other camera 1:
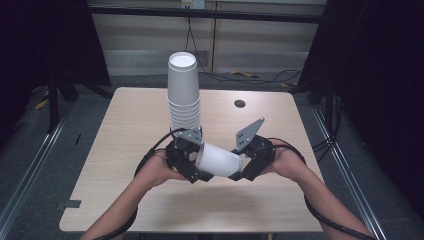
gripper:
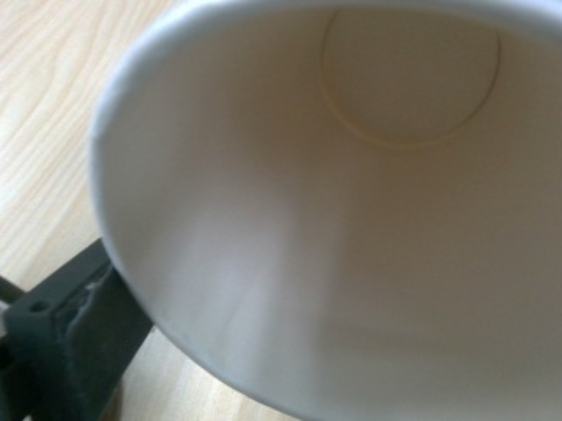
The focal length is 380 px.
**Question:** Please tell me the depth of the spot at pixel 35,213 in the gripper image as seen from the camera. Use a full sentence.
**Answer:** Measured from the camera, the spot at pixel 35,213 in the gripper image is 9.3 in away.

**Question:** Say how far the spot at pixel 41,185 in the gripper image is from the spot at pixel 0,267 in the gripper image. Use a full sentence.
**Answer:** A string stretched from the spot at pixel 41,185 in the gripper image to the spot at pixel 0,267 in the gripper image would measure 2.2 in.

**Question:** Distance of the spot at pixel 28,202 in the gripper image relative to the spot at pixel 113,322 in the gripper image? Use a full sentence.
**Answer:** The Euclidean distance from the spot at pixel 113,322 in the gripper image to the spot at pixel 28,202 in the gripper image measures 8.7 in.

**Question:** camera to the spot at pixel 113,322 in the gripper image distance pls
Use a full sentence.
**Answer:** The range from the camera to the spot at pixel 113,322 in the gripper image is 2.5 in.

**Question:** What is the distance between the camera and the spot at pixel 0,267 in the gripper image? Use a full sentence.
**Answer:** Relative to the camera, the spot at pixel 0,267 in the gripper image sits at a depth of 8.6 in.

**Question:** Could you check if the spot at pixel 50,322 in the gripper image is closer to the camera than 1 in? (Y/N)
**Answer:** N.

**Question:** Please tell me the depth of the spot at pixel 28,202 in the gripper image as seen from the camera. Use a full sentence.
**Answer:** Measured from the camera, the spot at pixel 28,202 in the gripper image is 9.4 in away.

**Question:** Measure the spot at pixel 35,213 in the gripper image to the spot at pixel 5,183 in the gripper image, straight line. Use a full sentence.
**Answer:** The spot at pixel 35,213 in the gripper image and the spot at pixel 5,183 in the gripper image sit about 1.2 in from each other.

